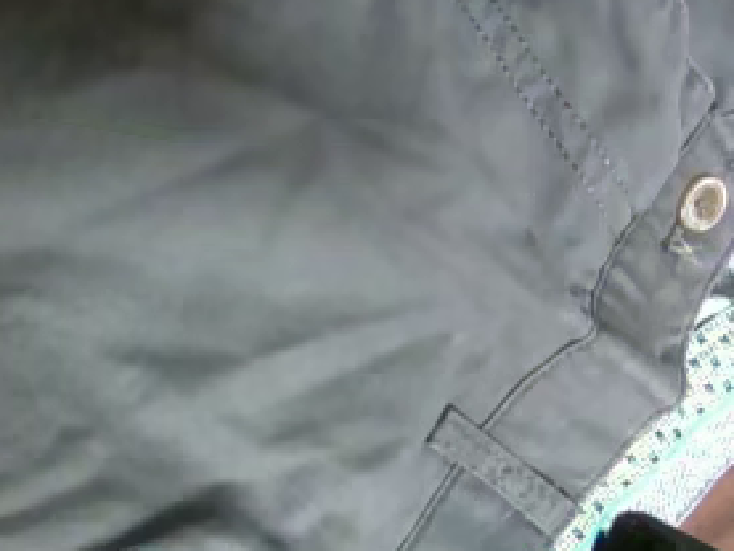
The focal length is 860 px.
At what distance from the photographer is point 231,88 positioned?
0.20 metres

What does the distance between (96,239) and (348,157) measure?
0.207 feet

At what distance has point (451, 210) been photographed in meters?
0.22

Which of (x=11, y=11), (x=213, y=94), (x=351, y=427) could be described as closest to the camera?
(x=11, y=11)

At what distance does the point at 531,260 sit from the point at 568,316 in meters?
0.02

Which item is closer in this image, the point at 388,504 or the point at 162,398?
the point at 162,398

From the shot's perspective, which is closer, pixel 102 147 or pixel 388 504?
pixel 102 147

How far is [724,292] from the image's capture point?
0.847 ft

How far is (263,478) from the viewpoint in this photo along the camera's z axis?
0.684ft

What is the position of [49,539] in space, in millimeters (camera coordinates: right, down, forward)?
(-73, 61, 189)

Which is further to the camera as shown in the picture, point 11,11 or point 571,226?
point 571,226

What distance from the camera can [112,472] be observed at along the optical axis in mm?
193

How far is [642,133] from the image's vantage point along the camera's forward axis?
0.792 feet

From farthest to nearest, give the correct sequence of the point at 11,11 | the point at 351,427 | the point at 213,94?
1. the point at 351,427
2. the point at 213,94
3. the point at 11,11

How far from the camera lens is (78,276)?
0.19 metres

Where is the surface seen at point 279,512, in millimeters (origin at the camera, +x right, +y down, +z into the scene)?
(-22, 58, 210)

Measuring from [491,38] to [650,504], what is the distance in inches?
5.31

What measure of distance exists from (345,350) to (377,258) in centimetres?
2.4

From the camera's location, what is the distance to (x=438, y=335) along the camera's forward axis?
22.4 centimetres

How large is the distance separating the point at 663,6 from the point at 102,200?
154 mm

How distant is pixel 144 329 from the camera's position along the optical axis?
193 millimetres

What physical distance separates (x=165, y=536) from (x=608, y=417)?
0.395 feet

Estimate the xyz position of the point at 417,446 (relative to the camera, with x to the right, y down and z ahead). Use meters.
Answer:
(0.011, 0.043, 0.225)
